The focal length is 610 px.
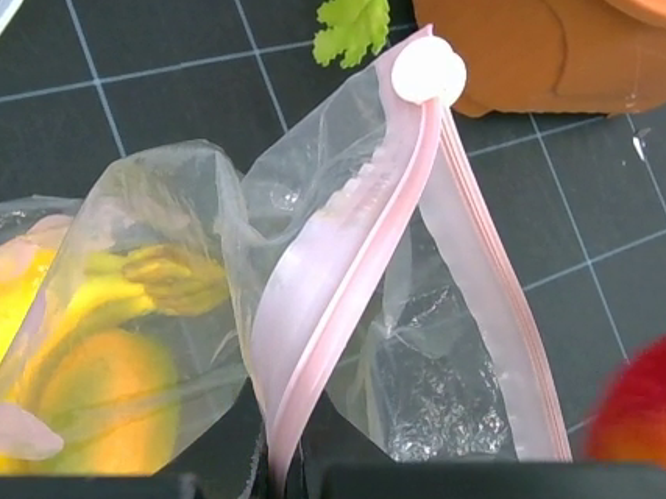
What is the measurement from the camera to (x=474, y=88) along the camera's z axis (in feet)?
1.439

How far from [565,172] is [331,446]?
0.464 metres

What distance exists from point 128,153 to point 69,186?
0.134 feet

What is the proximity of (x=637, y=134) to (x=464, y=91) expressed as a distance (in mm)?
197

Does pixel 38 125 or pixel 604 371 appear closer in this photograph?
pixel 38 125

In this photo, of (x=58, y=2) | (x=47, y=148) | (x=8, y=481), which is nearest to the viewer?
(x=8, y=481)

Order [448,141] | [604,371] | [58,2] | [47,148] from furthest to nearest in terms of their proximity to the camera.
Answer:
1. [604,371]
2. [58,2]
3. [47,148]
4. [448,141]

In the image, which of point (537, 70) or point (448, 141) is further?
point (537, 70)

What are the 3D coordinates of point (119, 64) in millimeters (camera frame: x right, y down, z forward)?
(-133, -115, 383)

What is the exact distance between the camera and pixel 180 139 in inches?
15.20

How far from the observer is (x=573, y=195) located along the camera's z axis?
19.78 inches

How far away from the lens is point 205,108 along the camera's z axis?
39.8 centimetres

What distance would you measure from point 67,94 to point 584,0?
0.292 meters

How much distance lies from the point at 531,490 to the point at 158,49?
408mm

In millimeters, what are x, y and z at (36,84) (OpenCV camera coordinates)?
(-176, -97, 360)

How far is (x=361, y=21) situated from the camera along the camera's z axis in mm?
283

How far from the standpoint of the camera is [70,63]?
37.1cm

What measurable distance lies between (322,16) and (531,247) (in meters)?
0.257

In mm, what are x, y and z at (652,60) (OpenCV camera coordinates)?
(193, -114, 390)

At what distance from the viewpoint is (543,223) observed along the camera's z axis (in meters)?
0.484

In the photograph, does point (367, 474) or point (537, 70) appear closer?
point (367, 474)

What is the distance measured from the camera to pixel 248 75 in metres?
0.416

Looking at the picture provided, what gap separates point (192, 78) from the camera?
0.400 m
